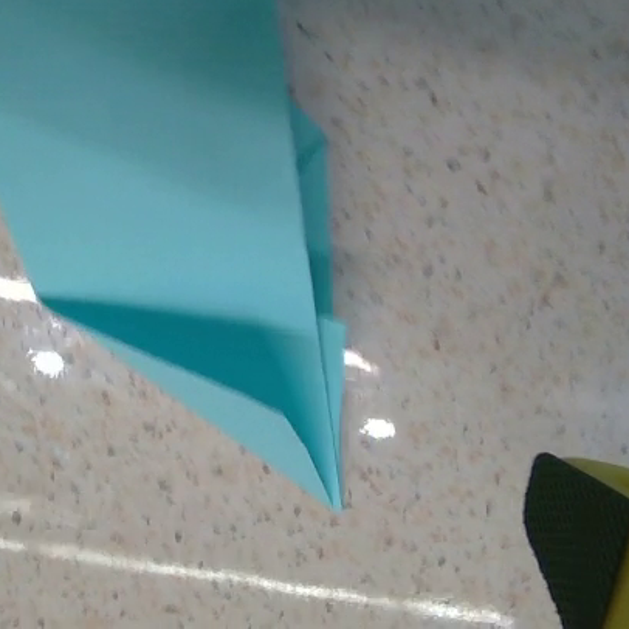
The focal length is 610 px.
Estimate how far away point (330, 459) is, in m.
0.203
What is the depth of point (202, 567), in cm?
23.8
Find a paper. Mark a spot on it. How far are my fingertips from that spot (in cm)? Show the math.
Where the fingertips would meet: at (245, 488), depth ≈ 9.3 cm
Paper: at (118, 78), depth ≈ 14.7 cm
Ahead = object depth - fingertip depth = 14.7 - 9.3 = 5.4 cm
Right of the fingertips ≈ -3.0 cm
Down from the fingertips ≈ -7.9 cm
Total distance = √(ahead² + right² + down²) = √(5.4² + (-3.0)² + (-7.9)²) = 10.0 cm
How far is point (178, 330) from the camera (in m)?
0.188
